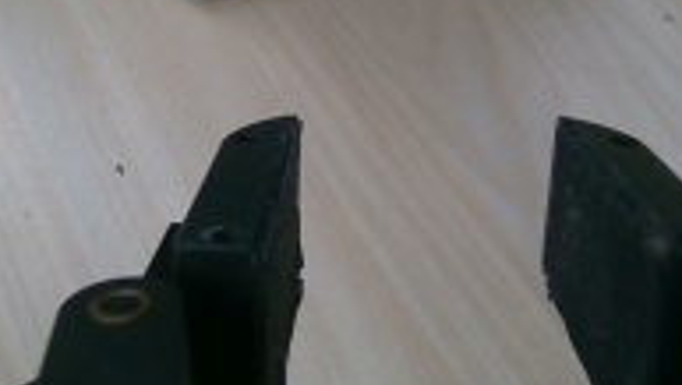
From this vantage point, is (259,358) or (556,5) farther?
(556,5)

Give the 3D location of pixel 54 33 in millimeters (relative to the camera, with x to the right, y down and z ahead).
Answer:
(-100, -56, 266)

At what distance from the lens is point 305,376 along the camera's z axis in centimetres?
24.0

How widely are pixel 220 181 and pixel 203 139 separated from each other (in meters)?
0.172

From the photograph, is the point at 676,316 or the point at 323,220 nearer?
the point at 676,316

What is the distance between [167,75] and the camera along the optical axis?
259mm

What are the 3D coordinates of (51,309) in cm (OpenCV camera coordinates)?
(-9.3, 3.7, 25.1)

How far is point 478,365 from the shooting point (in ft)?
0.770

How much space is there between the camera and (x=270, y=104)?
0.254m

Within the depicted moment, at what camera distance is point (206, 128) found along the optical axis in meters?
0.255

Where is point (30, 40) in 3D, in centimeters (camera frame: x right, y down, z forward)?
(-10.9, -5.4, 26.7)

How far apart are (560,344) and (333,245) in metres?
0.074

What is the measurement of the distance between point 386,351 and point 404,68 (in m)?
0.090

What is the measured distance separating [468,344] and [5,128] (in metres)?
0.169

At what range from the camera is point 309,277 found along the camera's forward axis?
0.244 metres

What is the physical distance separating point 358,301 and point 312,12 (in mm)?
97

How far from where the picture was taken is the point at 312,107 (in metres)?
0.253

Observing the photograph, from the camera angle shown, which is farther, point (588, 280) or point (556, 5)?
point (556, 5)

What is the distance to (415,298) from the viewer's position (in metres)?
0.240

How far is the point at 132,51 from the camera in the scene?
262 mm
